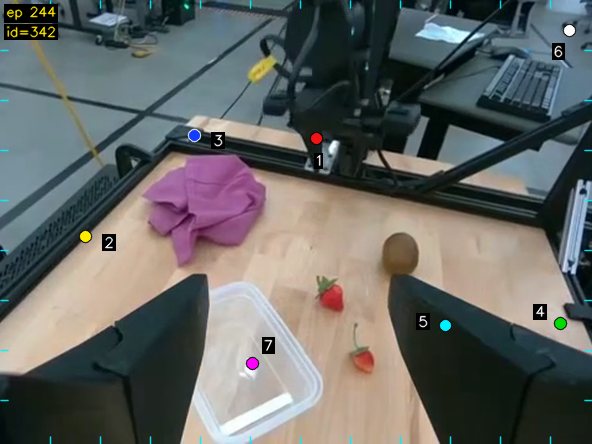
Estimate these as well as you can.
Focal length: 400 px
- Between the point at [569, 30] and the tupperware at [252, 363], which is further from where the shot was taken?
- the point at [569, 30]
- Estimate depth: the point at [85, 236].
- about 58.5 centimeters
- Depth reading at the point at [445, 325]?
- about 8.1 centimeters
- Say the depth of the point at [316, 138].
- about 50.3 centimeters
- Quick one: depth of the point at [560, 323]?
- about 56.7 centimeters
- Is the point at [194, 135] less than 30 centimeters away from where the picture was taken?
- no
